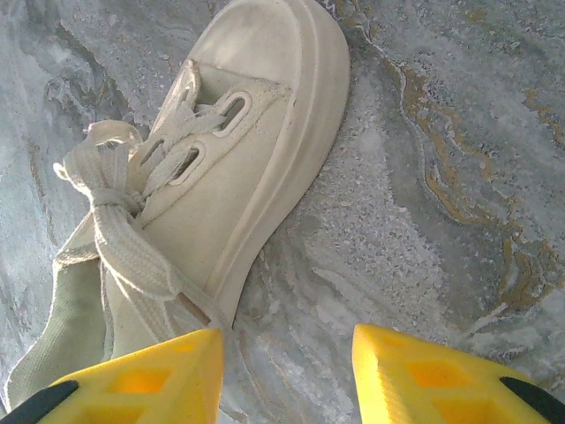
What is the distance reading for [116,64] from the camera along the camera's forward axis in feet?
0.956

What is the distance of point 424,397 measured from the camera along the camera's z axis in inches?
2.28

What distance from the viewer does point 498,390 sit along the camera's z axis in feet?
0.193

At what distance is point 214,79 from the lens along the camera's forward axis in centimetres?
17.0

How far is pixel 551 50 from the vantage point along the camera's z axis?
147mm

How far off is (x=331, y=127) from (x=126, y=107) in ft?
0.617

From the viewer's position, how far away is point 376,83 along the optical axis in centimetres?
18.2

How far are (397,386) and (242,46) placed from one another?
0.501ft

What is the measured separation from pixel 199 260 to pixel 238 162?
0.049 meters

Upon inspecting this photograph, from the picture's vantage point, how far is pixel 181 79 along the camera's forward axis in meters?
0.186

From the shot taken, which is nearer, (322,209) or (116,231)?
(116,231)

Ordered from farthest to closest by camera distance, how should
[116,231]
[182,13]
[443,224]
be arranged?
[182,13] → [443,224] → [116,231]

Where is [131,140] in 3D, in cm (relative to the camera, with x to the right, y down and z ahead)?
(-8.1, -3.8, 18.1)

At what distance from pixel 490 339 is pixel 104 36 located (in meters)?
0.360

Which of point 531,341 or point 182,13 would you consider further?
point 182,13

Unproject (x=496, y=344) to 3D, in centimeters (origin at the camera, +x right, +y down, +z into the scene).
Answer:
(9.1, 5.7, 14.7)

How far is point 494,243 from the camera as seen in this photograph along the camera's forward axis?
15.0 cm

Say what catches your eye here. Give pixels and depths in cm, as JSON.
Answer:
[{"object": "sole", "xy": [292, 169], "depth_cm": 17.0}]
